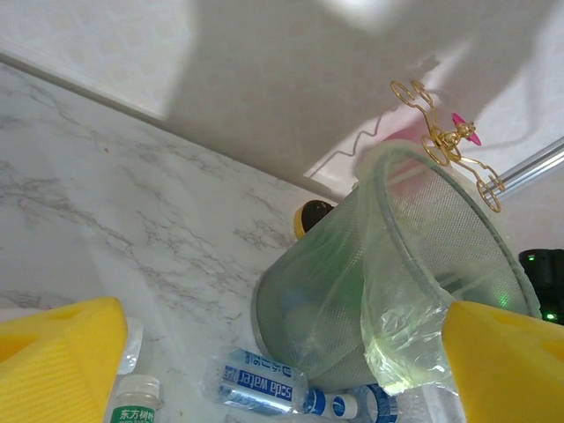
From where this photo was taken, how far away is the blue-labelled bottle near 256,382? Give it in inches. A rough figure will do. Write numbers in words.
sixteen inches
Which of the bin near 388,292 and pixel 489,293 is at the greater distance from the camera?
pixel 489,293
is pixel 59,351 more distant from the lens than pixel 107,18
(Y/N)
N
